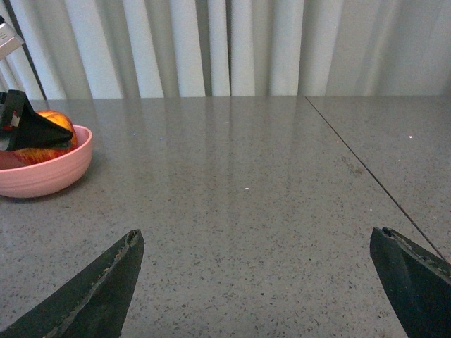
Q1. How far are the pincers' tips from the apple located at column 29, row 156, in mm? Digits only.
A1. 331

Q2. How close are the fingertips to the bowl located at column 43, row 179, distance-wise, in mm? Digits only.
A2. 280

